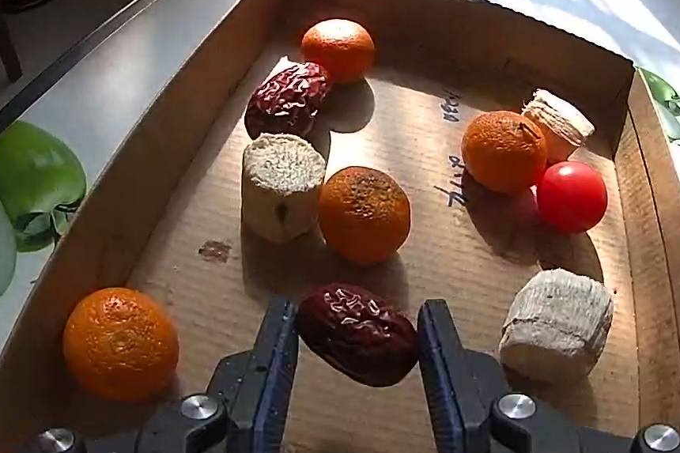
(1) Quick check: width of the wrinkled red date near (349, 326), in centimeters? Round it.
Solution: roughly 2cm
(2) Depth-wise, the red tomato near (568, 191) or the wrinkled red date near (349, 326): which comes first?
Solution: The wrinkled red date is closer.
